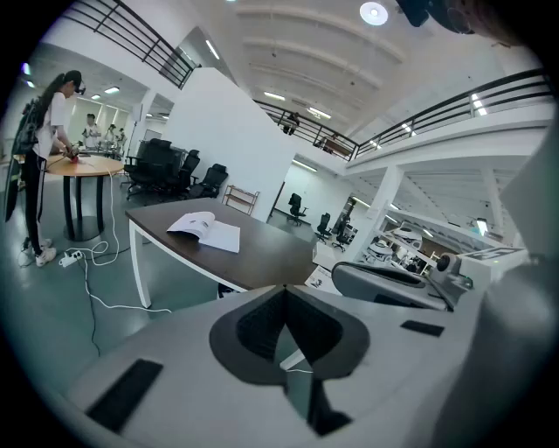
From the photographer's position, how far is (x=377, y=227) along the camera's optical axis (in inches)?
84.44

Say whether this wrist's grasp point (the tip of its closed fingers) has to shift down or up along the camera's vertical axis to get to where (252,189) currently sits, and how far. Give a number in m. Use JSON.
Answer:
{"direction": "up", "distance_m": 0.854}

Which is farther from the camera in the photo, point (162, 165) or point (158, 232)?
point (162, 165)

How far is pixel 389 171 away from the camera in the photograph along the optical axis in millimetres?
2017

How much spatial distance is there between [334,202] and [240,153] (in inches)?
169.83

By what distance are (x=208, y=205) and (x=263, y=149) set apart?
2473 millimetres

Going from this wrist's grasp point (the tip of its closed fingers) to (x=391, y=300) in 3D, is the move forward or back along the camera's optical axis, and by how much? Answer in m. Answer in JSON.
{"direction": "back", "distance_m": 0.042}

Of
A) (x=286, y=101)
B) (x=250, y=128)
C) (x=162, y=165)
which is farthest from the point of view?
(x=286, y=101)

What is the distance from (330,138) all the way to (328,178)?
1.596 m

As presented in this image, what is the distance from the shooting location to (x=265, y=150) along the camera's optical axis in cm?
289.7

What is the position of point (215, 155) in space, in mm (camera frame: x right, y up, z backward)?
(-1616, 1658, -2862)

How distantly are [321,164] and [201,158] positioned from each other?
3.854m

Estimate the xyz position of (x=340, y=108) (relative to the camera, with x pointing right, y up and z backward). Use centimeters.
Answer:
(210.6, 404.8, -355.8)

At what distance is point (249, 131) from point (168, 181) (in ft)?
7.038

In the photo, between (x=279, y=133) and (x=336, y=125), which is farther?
(x=336, y=125)

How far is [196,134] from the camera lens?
269.1 cm

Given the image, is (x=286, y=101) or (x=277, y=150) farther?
(x=286, y=101)

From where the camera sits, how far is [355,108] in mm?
3217

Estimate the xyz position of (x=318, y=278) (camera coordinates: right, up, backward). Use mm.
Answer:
(209, -313, -683)

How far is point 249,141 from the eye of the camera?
281.4 cm

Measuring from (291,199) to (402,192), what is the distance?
375.9 cm

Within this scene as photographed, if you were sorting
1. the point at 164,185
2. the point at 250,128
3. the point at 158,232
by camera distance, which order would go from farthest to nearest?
the point at 250,128 → the point at 164,185 → the point at 158,232

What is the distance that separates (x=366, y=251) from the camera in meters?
2.154

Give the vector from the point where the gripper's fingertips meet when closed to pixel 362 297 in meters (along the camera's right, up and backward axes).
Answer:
(0.058, -0.008, 0.021)

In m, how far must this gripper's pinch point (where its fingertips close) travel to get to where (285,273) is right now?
0.552

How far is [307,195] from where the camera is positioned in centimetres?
542.3

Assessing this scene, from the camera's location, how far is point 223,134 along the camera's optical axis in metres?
2.734
